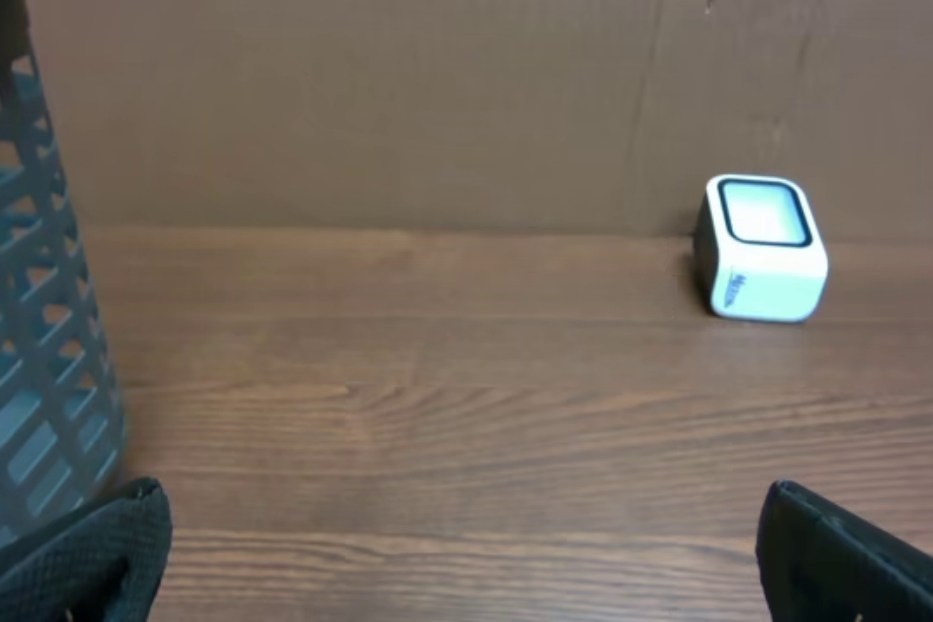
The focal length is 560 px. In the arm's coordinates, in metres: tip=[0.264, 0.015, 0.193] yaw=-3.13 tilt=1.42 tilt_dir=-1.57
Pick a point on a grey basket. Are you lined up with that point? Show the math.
Grey basket: at (12, 408)
Spot straight below the gripper: below the picture
Gap right in the picture ≈ -0.174 m
Gap up in the picture ≈ 0.100 m
Picture right, in the arm's axes = (cos(yaw), sin(yaw)) = (cos(-3.13), sin(-3.13)) = (-1.000, -0.012)
Picture up, in the arm's axes = (-sin(yaw), cos(yaw)) = (0.012, -1.000)
Move = gap right × picture right + gap up × picture up = -0.174 × (-1.000, -0.012) + 0.100 × (0.012, -1.000) = (0.175, -0.098) m
New position = tip + move = (0.264, 0.015) + (0.175, -0.098) = (0.439, -0.083) m
Distance to move = √(0.175² + (-0.098)²) = 0.201 m
Lined up (within 0.02 m)? 0.201 ≥ 0.02, so no
